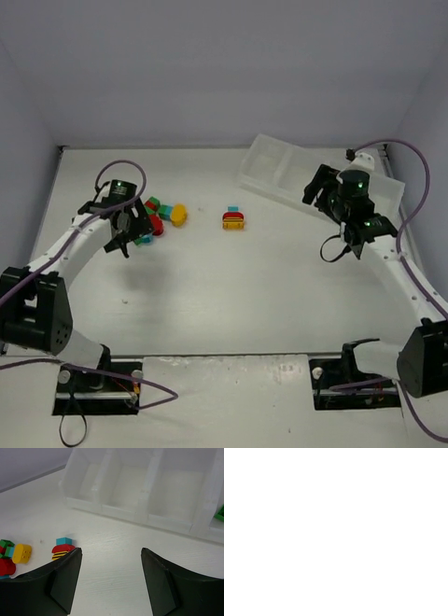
**Question:** Please compute the straight-line distance between the tray located at (140, 516) and the surface at (99, 512). In centimeters, please. A rough figure will do. Write numbers in words.
**Answer:** Eleven centimetres.

**Question:** camera to the surface at (106, 498) longer than camera to the tray located at (140, 516)? Write 1 for yes and 0 for no.
**Answer:** 1

**Question:** Taking 10 centimetres as the threshold, is the surface at (148, 528) beyond it from the camera? Write 1 for yes and 0 for no.
**Answer:** 1

**Question:** depth from camera for the surface at (157, 532)
In centimeters, please. A rough figure will do. Write numbers in words.
**Answer:** Thirty-four centimetres.

